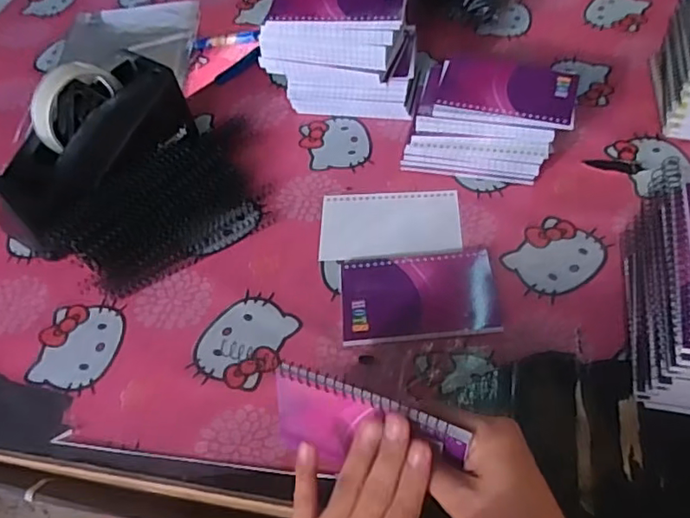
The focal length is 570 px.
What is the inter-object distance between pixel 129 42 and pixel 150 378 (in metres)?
0.498

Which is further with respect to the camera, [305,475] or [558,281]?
[558,281]

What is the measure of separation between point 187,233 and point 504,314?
303 millimetres

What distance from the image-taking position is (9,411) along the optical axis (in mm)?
466

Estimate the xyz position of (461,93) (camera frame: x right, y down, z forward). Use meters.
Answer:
(0.117, -0.165, 0.569)

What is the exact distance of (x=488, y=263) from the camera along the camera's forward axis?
504 millimetres

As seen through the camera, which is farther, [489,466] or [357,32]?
[357,32]

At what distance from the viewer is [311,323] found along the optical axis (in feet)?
1.598

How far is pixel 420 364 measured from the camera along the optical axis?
0.453 meters

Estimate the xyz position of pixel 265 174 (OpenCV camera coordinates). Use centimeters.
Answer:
(-8.1, -8.6, 59.6)

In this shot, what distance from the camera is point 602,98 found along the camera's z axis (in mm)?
619

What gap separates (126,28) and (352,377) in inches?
23.93

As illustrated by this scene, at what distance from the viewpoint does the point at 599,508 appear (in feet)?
1.233

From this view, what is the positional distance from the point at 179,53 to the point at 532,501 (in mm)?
663

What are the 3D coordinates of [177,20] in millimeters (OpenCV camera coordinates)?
(-228, -326, 806)

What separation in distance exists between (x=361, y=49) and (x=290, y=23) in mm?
73

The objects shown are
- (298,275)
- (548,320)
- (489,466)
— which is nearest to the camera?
(489,466)

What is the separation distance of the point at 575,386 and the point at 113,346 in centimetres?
37.9

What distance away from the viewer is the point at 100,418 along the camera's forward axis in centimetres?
45.6

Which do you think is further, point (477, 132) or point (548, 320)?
point (477, 132)

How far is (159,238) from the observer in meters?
0.551

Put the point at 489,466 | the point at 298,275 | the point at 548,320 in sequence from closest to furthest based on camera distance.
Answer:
1. the point at 489,466
2. the point at 548,320
3. the point at 298,275

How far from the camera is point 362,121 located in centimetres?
63.5
